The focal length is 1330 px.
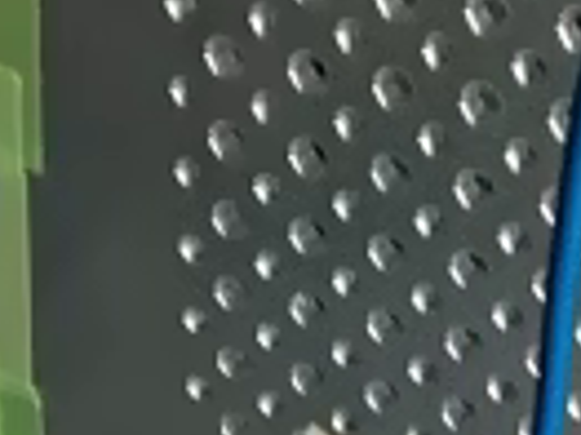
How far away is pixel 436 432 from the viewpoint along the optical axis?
0.327m

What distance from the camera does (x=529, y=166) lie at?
289mm

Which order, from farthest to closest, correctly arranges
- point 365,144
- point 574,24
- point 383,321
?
point 383,321, point 365,144, point 574,24

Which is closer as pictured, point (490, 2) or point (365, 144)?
point (490, 2)

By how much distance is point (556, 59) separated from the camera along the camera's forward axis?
0.276m

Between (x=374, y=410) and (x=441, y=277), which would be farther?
(x=374, y=410)

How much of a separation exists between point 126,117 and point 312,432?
0.294 feet

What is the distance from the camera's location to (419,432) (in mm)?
332

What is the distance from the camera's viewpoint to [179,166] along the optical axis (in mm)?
329

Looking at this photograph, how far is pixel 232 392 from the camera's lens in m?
0.348

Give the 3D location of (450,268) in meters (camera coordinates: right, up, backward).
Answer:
(0.036, -0.011, -0.306)

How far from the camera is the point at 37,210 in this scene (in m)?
0.351

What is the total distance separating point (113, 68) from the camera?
0.324 metres

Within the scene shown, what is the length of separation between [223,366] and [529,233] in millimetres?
94

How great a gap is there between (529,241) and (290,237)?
59 mm

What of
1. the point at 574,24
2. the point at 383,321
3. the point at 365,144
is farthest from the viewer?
the point at 383,321

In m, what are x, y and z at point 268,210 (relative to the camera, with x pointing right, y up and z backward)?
(-0.005, 0.001, -0.321)

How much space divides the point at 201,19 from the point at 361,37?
36 mm

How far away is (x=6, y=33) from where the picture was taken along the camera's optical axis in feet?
1.092

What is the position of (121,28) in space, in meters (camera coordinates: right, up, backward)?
(-0.037, 0.042, -0.319)

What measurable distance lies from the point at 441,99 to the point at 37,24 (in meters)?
0.098

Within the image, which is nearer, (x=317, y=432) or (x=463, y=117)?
(x=463, y=117)

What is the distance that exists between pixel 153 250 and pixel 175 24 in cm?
5.9
